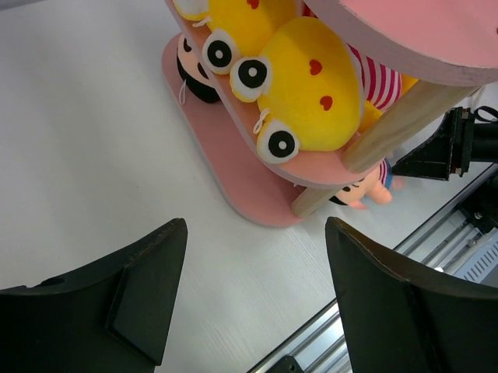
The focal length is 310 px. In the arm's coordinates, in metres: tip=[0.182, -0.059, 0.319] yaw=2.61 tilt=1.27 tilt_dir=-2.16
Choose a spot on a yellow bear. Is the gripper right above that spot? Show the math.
Yellow bear: pixel (303, 79)
Going straight down, the gripper lands at: (216, 283)
Offset right in the picture ≈ 0.045 m
Offset up in the picture ≈ 0.127 m
Picture right, in the arm's axes = (cos(yaw), sin(yaw)) = (cos(2.61), sin(2.61)) = (-0.862, 0.507)
Picture up, in the arm's axes = (-sin(yaw), cos(yaw)) = (-0.507, -0.862)
Move = offset right × picture right + offset up × picture up = 0.045 × (-0.862, 0.507) + 0.127 × (-0.507, -0.862) = (-0.103, -0.087) m
Target = tip + move = (0.182, -0.059) + (-0.103, -0.087) = (0.079, -0.146) m
Distance to move = √((-0.103)² + (-0.087)²) = 0.135 m
Lined up (within 0.02 m)? 0.135 ≥ 0.02, so no
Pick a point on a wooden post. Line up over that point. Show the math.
Wooden post: pixel (428, 100)
Going straight down, the gripper lands at: (216, 283)
Offset right in the picture ≈ 0.123 m
Offset up in the picture ≈ 0.095 m
Picture right, in the arm's axes = (cos(yaw), sin(yaw)) = (cos(2.61), sin(2.61)) = (-0.862, 0.507)
Picture up, in the arm's axes = (-sin(yaw), cos(yaw)) = (-0.507, -0.862)
Move = offset right × picture right + offset up × picture up = 0.123 × (-0.862, 0.507) + 0.095 × (-0.507, -0.862) = (-0.154, -0.020) m
Target = tip + move = (0.182, -0.059) + (-0.154, -0.020) = (0.028, -0.079) m
Distance to move = √((-0.154)² + (-0.020)²) = 0.155 m
Already lined up (within 0.02 m)? 0.155 ≥ 0.02, so no
